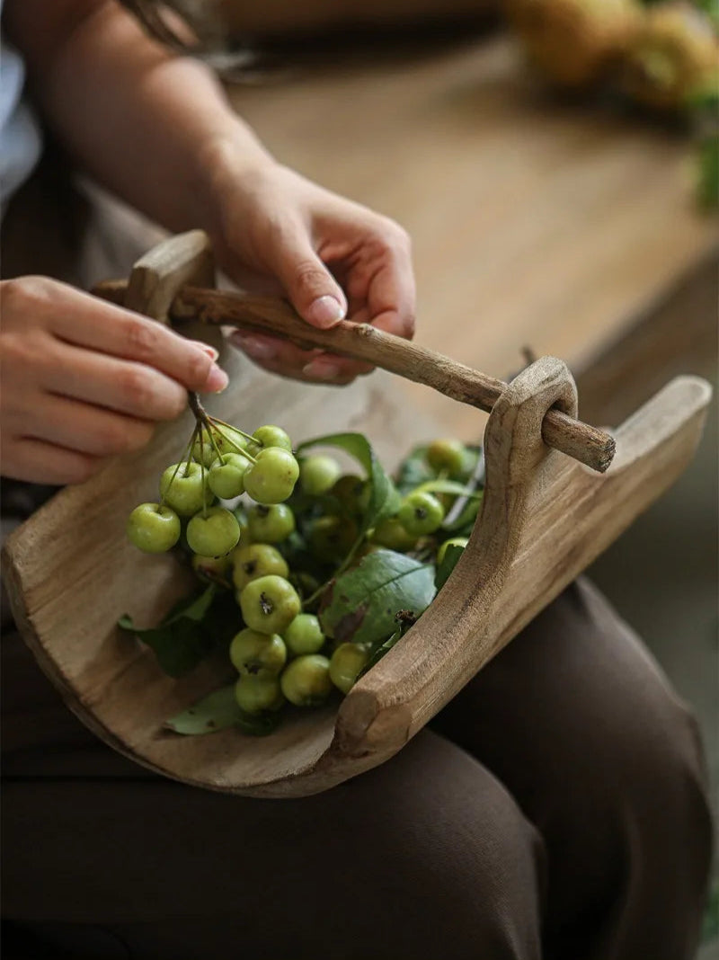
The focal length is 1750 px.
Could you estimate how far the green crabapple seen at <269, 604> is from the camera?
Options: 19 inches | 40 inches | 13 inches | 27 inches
27 inches
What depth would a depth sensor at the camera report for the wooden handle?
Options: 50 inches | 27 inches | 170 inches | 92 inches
27 inches
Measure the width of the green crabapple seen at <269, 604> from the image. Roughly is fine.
1 inch.
